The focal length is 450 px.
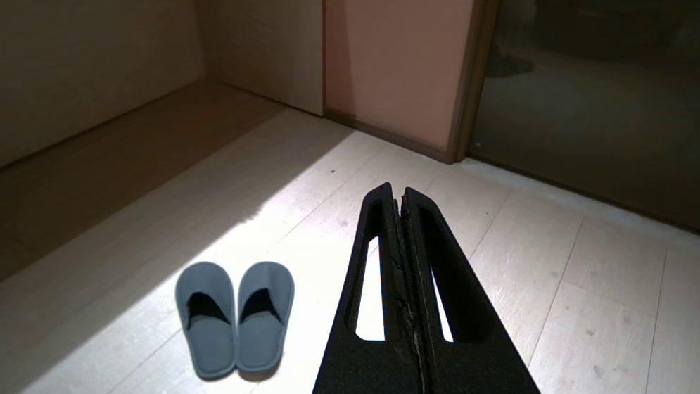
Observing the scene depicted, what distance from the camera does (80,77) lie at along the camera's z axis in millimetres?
1341

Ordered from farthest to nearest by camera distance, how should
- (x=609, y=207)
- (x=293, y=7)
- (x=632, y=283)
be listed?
(x=293, y=7) > (x=609, y=207) > (x=632, y=283)

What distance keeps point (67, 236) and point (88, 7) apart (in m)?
0.665

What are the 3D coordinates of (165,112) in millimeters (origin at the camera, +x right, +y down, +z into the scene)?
(-607, -278, 1526)

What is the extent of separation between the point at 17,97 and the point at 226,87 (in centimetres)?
64.2

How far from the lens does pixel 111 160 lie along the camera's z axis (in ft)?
4.259

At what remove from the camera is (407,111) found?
1.355 metres

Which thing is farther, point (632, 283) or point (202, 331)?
point (632, 283)

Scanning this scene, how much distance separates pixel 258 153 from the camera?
1.359 meters

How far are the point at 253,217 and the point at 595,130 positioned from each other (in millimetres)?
881

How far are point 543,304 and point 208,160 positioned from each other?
0.957m

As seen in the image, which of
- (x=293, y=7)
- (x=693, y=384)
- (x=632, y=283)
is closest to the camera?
(x=693, y=384)

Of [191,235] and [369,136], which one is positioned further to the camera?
[369,136]

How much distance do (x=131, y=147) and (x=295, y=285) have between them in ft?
2.397

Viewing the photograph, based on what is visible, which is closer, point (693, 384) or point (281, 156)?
point (693, 384)

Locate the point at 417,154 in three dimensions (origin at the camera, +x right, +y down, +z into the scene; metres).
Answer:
(0.206, -0.129, 1.382)

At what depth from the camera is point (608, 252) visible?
1.060m

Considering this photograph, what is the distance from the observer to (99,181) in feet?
4.003

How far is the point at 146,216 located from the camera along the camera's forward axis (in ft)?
3.681

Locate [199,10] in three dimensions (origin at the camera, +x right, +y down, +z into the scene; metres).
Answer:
(-0.512, -0.633, 1.586)

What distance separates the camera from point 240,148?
1.369 meters

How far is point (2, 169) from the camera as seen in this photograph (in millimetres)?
1249

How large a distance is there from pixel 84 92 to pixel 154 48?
0.887 ft
